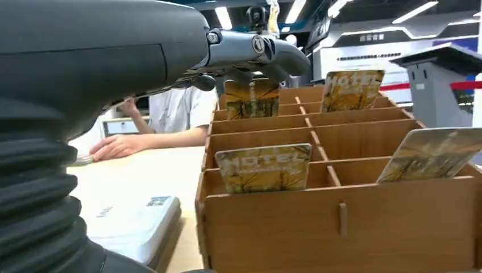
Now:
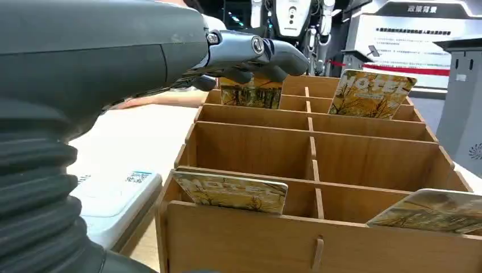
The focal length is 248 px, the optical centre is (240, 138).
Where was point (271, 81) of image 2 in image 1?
[270, 91]
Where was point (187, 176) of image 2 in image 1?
[229, 155]
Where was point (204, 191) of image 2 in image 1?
[240, 173]
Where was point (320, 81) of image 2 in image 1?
[307, 90]
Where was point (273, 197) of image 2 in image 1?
[299, 164]
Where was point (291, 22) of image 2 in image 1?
hidden
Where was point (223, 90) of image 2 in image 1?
[228, 107]
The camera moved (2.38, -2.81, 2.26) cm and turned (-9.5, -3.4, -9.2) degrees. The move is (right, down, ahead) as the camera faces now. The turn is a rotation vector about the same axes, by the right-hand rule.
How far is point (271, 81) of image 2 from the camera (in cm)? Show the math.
In image 1: (270, 91)
Lens distortion: small
Corrected for the turn = (270, 91) rotated by (9.5, 3.4, 9.2) degrees = (298, 53)
Disparity in y = 53 − 81 = -28 px
Pixels from centre = 53 − 138 = -85 px
Depth = (focal length × move down − pixels from centre × move ahead) / disparity = (248 × (-2.81) − (-85) × 2.26) / (-28) = (-696.88 − (-192.1)) / (-28) = -504.78 / (-28) = 18.0 cm
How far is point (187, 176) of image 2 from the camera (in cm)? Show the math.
In image 1: (229, 155)
Lens distortion: small
Corrected for the turn = (229, 155) rotated by (9.5, 3.4, 9.2) degrees = (244, 113)
Disparity in y = 113 − 176 = -63 px
Pixels from centre = 113 − 138 = -25 px
Depth = (focal length × move down − pixels from centre × move ahead) / disparity = (248 × (-2.81) − (-25) × 2.26) / (-63) = (-696.88 − (-56.5)) / (-63) = -640.38 / (-63) = 10.2 cm
